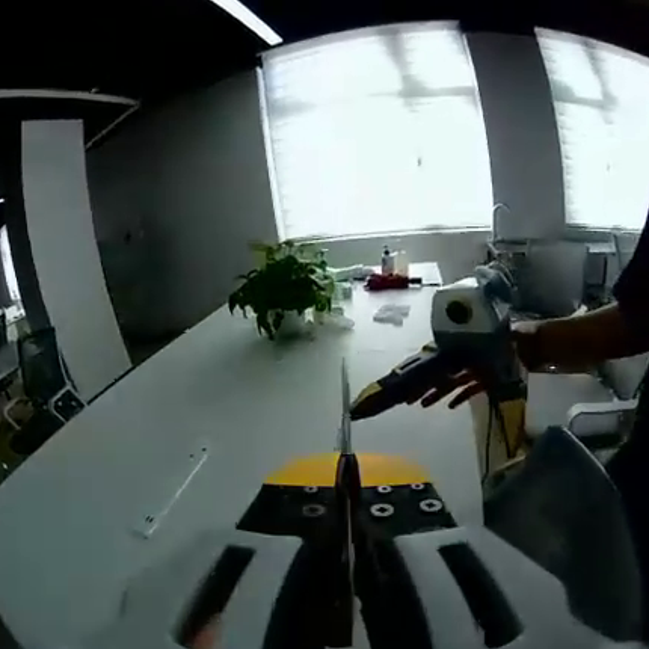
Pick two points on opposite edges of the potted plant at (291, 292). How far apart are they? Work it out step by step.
True span ≈ 33.2 cm
Endpoints: (249, 273), (330, 310)
Span in the image = sqrt((330 - 249)^2 + (310 - 273)^2) = 89 px
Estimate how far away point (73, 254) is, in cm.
202.2
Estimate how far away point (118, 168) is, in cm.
267.6
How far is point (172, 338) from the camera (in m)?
3.203
